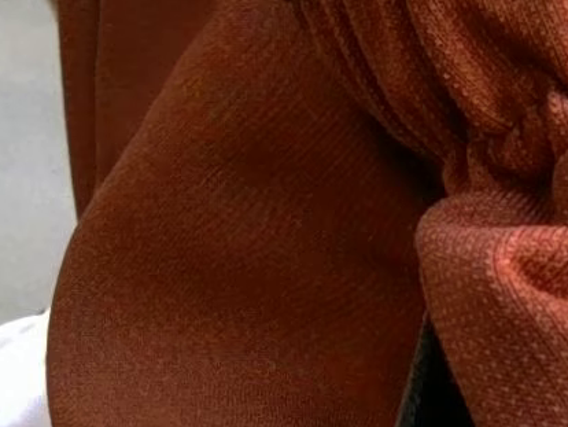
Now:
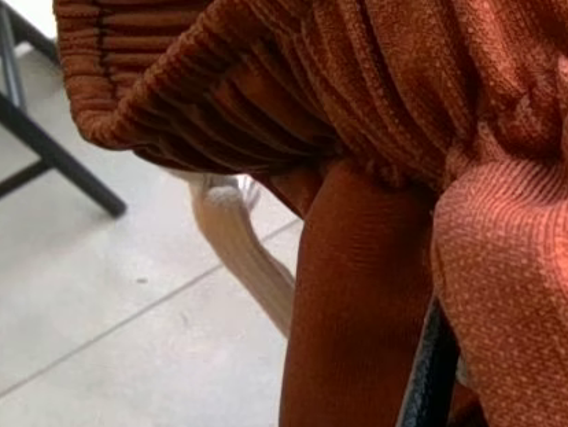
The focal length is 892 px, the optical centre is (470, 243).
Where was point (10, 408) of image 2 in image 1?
out of view
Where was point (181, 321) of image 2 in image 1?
out of view
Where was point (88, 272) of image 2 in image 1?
out of view
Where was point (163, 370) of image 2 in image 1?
out of view
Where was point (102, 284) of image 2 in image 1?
out of view
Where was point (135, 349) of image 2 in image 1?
out of view
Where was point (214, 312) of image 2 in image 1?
out of view
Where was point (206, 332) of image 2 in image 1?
out of view
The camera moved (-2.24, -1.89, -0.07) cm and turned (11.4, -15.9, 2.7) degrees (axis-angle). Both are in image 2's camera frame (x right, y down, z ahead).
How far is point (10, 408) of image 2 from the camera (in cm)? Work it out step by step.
Match in image 1: out of view, so can't triangulate
Depth by eye ~ 117.7 cm
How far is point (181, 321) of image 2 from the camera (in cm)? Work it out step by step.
Match in image 1: out of view, so can't triangulate
Depth by eye ~ 117.8 cm
